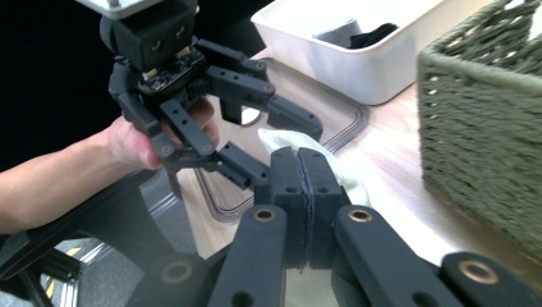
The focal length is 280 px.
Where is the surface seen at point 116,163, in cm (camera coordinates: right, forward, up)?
(-15.3, 27.5, -1.1)

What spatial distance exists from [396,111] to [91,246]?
163.9cm

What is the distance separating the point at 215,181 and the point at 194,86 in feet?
0.542

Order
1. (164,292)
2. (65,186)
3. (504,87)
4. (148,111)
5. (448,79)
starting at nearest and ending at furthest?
(164,292) < (504,87) < (448,79) < (148,111) < (65,186)

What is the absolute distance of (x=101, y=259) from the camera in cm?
132.9

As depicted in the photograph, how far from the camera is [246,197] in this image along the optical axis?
0.295 meters

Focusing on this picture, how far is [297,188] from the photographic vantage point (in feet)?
0.268

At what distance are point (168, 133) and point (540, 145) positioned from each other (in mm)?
193

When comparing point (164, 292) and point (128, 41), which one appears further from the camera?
point (128, 41)

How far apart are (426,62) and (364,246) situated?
12.9 centimetres

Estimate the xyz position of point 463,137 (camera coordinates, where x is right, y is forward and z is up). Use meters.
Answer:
(0.112, 0.160, 0.009)

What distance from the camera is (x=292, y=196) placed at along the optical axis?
3.11 inches

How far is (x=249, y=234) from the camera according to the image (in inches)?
2.48

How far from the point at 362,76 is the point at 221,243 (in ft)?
0.719

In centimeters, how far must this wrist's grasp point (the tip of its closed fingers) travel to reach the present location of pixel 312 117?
7.2

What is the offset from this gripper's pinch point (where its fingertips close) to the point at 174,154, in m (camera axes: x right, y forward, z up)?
(-0.064, 0.047, 0.006)

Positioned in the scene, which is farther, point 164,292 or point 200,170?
point 200,170

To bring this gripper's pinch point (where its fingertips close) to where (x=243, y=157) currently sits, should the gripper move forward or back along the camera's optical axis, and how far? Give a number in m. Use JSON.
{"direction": "forward", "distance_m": 0.043}

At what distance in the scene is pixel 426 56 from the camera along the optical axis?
148mm

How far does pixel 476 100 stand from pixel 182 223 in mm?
1274

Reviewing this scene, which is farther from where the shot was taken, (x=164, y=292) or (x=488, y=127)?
(x=488, y=127)

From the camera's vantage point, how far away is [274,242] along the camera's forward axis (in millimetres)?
61

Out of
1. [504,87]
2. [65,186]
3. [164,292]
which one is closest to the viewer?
[164,292]

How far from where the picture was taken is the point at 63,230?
1.176 ft

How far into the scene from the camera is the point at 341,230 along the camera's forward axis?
0.069 m

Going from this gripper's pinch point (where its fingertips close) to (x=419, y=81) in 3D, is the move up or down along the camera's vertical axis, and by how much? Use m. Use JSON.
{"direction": "up", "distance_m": 0.048}

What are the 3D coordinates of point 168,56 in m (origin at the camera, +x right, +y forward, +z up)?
(-0.067, 0.180, 0.062)
